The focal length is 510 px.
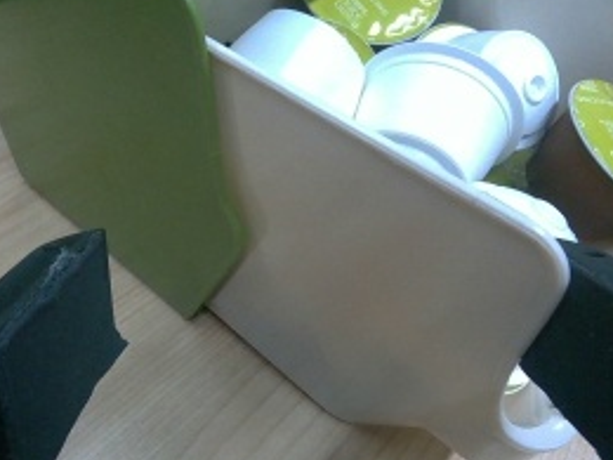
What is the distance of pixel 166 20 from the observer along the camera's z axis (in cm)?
10.5

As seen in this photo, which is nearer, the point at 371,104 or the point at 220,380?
the point at 371,104

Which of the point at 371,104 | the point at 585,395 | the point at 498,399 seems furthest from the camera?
the point at 371,104

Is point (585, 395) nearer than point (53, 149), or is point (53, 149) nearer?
point (585, 395)

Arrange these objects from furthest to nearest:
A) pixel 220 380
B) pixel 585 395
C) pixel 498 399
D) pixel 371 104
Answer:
pixel 220 380 > pixel 371 104 > pixel 498 399 > pixel 585 395

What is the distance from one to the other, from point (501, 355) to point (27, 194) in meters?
0.22

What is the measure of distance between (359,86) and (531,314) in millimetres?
96

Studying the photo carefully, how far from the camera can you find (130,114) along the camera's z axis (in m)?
0.14

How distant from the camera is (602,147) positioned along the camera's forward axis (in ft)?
0.50

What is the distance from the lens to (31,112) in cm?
18.3

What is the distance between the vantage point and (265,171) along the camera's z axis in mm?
101

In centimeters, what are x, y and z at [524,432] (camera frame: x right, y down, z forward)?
(4.2, 3.9, 10.1)

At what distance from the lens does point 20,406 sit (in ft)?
0.22

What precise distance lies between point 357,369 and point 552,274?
0.222 ft

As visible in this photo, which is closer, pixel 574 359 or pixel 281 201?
pixel 574 359

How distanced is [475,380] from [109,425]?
123mm

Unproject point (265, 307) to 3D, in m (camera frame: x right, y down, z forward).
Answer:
(-0.013, 0.024, 0.156)

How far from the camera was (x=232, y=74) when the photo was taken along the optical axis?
3.91 inches

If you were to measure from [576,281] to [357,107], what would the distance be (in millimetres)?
94

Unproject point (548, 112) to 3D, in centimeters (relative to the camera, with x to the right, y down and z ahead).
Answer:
(7.9, -3.9, 17.6)

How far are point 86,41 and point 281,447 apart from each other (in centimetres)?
13.4

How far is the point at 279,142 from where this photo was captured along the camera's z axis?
0.09m

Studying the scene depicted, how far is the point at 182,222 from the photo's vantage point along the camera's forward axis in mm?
149
